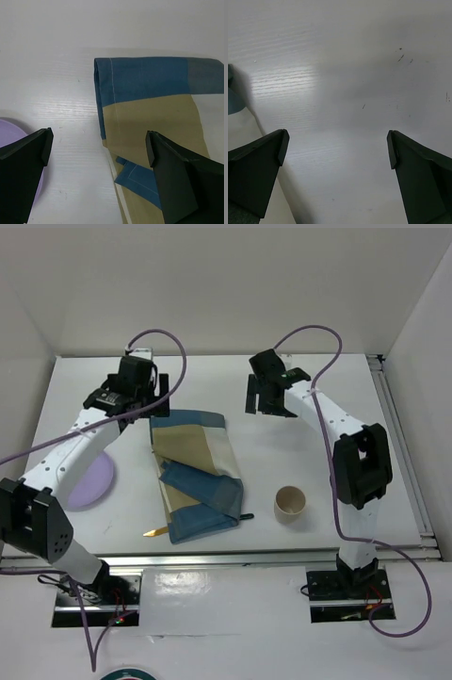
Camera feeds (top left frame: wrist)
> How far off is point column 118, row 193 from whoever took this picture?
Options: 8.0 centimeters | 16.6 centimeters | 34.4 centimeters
34.4 centimeters
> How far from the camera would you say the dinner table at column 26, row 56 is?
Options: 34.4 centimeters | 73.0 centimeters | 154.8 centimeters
34.4 centimeters
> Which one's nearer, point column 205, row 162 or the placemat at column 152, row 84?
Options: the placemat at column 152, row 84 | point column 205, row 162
point column 205, row 162
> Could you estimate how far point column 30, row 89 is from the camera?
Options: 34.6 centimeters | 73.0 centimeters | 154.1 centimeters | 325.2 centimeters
34.6 centimeters
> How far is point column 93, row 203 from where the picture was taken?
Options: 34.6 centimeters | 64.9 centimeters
34.6 centimeters
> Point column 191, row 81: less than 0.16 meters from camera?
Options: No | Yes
No
